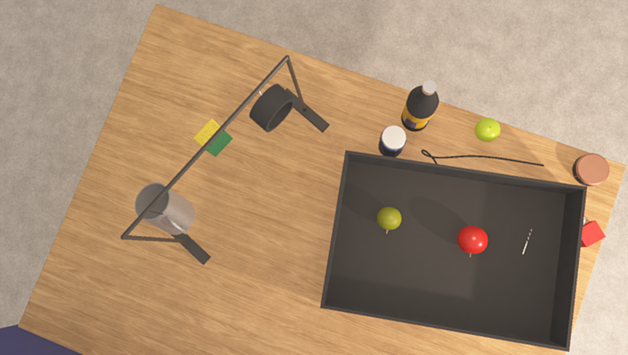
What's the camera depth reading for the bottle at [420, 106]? 4.4 ft.
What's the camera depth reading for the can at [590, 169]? 4.8 ft.
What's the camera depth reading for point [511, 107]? 7.2 ft.
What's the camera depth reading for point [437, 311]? 4.8 ft.
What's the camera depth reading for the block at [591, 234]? 4.7 ft.
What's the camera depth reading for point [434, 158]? 5.0 ft.
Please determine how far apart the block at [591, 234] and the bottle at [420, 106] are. 1.9 ft.
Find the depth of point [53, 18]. 7.8 ft.
